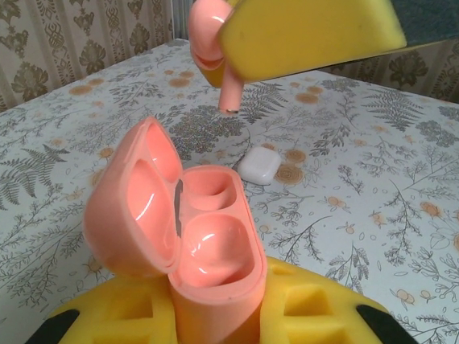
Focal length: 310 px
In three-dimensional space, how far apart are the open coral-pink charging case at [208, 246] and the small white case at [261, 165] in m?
0.309m
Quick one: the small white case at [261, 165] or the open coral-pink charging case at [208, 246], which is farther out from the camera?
The small white case, by depth.
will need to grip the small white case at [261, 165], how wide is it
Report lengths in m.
About 0.045m.
